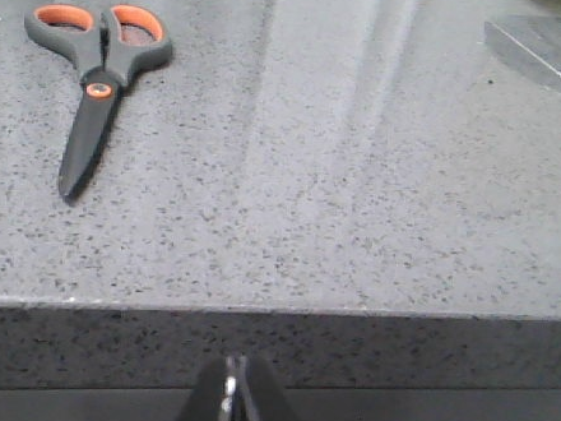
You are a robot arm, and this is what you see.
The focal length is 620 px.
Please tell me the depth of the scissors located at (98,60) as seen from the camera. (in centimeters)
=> 31
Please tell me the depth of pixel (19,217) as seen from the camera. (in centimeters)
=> 21
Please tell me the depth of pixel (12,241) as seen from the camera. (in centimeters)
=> 20
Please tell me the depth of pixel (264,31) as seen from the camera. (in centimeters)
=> 43
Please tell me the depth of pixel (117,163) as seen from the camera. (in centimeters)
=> 25
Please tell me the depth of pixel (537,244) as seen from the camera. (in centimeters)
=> 27
